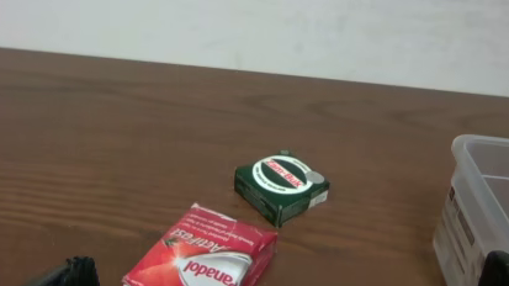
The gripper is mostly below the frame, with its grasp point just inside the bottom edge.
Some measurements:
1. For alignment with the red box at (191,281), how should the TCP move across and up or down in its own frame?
Left: 5.4 centimetres, then down: 11.8 centimetres.
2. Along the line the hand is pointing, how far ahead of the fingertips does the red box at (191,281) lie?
11.0 centimetres.
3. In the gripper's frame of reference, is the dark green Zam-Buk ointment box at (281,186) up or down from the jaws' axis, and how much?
Down: 12.2 centimetres.
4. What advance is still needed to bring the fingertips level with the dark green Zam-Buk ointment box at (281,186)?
22.1 centimetres.
